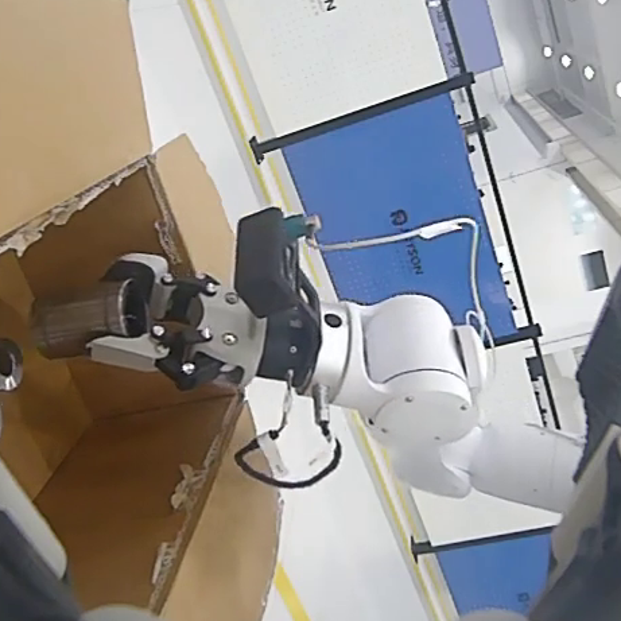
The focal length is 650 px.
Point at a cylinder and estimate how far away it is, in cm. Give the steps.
Location: (61, 323)
Edge pixels: (31, 335), (146, 304)
Span in pixels = √((146 - 31)² + (335 - 304)²) = 119 px
Physical span ≈ 8.9 cm
Depth = focal length × physical span / span in pixels = 650 × 8.9 / 119 = 48.6 cm
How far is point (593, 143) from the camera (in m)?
7.557
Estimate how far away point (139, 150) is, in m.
0.482
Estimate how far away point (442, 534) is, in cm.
398.7
